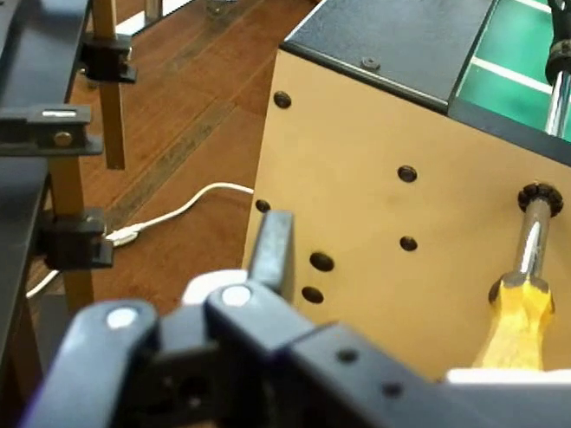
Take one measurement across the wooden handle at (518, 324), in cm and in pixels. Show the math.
Real size ≈ 2.8 cm
Endpoints: (492, 320), (545, 330)
Size in the image = √((545 - 492)² + (330 - 320)²) = 54 px
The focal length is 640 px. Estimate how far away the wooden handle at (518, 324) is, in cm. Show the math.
Distance from the camera = focal length · real size / size in the image = 640 · 2.8 / 54 = 33.2 cm
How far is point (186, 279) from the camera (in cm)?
138.4
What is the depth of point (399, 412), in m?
0.080
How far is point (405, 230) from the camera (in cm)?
47.7
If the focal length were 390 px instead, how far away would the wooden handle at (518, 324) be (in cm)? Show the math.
Distance from the camera = focal length · real size / size in the image = 390 · 2.8 / 54 = 20.2 cm
